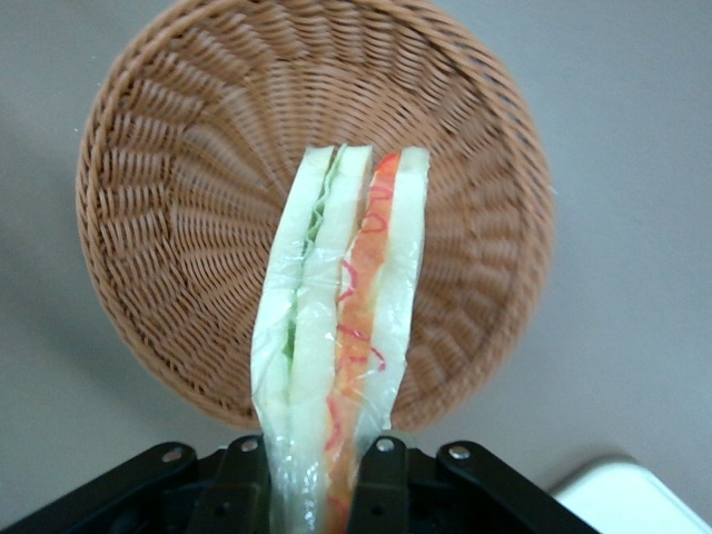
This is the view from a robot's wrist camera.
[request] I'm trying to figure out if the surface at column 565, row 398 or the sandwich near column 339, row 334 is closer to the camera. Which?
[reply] sandwich near column 339, row 334
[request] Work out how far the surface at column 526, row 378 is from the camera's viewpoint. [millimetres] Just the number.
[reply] 331
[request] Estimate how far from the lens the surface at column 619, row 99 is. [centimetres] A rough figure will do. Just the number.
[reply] 27
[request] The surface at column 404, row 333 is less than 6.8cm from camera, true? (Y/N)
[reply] N.
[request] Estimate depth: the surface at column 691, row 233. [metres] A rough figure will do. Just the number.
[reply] 0.29
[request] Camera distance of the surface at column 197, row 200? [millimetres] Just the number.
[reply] 306
